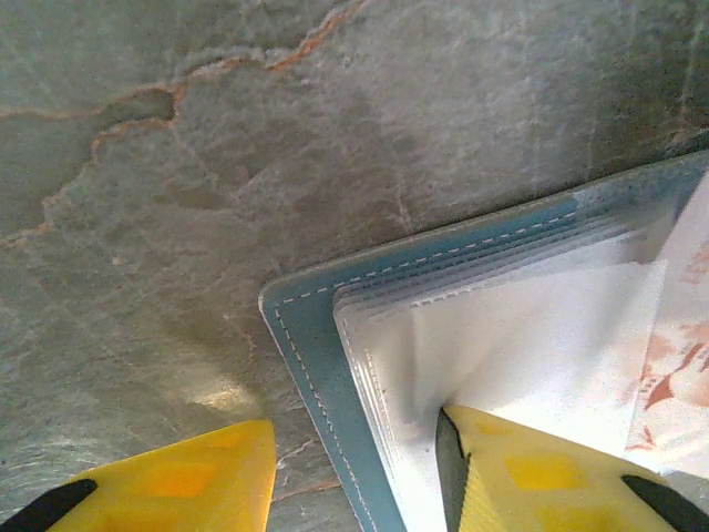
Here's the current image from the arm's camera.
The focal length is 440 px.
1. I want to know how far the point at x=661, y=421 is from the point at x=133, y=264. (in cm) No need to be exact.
approx. 13 cm
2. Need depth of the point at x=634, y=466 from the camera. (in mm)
approx. 65 mm
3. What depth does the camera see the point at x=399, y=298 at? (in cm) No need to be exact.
approx. 8 cm
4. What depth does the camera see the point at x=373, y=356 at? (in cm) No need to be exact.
approx. 8 cm
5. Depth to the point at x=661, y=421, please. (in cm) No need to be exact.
approx. 11 cm
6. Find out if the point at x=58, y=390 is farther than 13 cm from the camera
no
